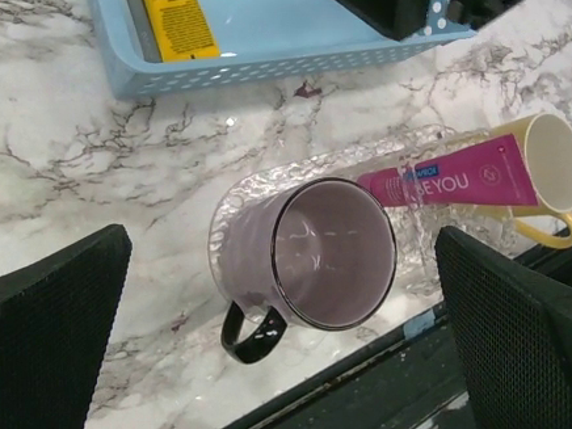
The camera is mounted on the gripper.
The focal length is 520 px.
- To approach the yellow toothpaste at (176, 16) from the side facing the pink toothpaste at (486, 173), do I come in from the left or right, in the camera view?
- right
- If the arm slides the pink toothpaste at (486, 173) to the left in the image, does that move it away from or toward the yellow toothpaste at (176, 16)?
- toward
